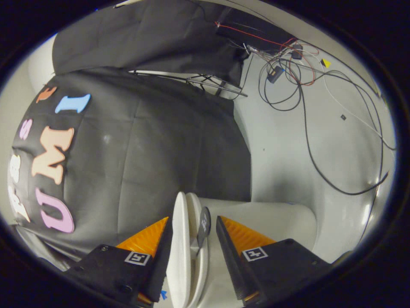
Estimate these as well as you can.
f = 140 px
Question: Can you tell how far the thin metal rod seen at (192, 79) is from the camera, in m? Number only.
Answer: 0.945

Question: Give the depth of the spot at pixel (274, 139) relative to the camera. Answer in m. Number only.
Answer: 0.516

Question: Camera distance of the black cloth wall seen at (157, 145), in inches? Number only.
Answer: 22.3

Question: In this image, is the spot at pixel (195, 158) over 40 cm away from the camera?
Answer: Yes

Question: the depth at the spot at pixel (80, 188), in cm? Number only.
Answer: 43.0

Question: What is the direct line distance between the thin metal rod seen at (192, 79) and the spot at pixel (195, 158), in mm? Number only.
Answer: 788

